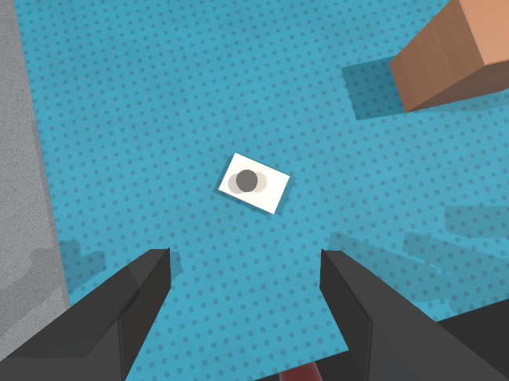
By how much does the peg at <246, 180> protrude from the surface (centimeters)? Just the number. 1.4
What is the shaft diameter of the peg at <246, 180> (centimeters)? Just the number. 2.1
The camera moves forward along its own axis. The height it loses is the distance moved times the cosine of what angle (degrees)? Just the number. 4
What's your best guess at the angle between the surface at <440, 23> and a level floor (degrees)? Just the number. 90
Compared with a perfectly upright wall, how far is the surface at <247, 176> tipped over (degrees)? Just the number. 90
